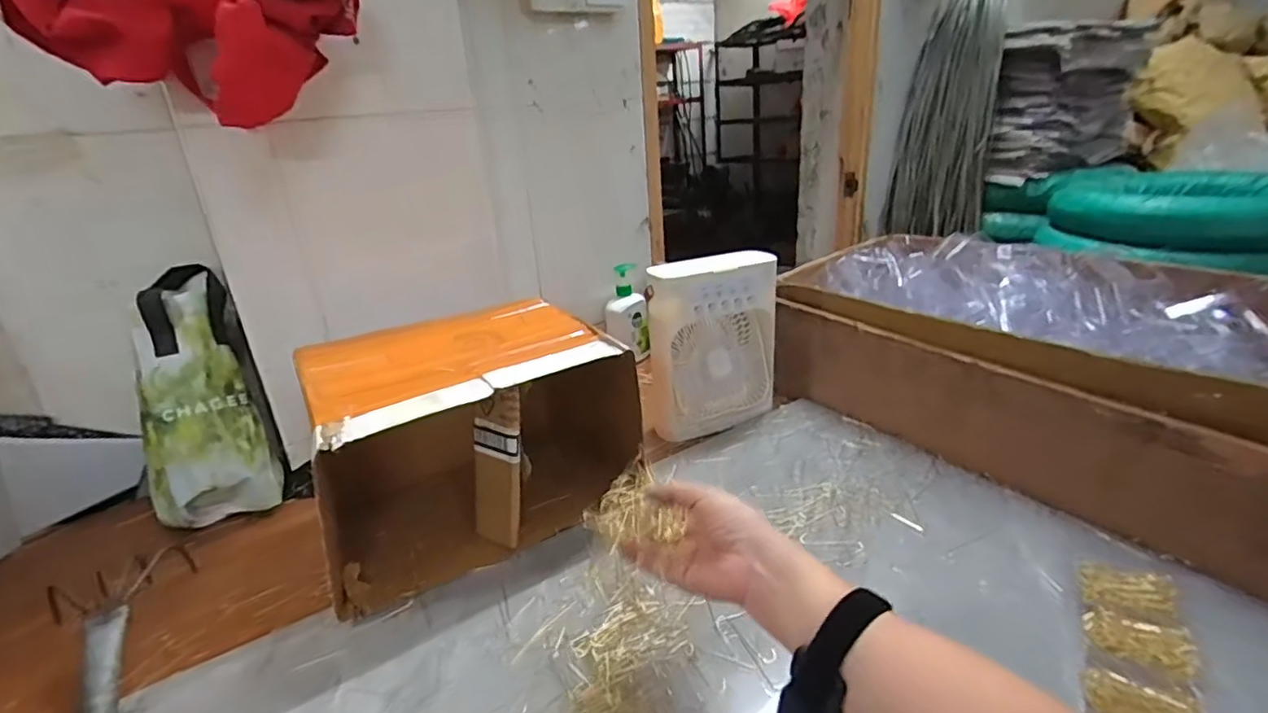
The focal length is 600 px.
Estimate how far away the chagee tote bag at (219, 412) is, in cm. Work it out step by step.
Endpoints: (165, 270), (226, 517)
Real span ≈ 32.1 cm
Apparent span = √((226 - 165)² + (517 - 270)²) = 254 px
Depth = focal length · real span / apparent span = 600 · 32.1 / 254 = 75.8 cm
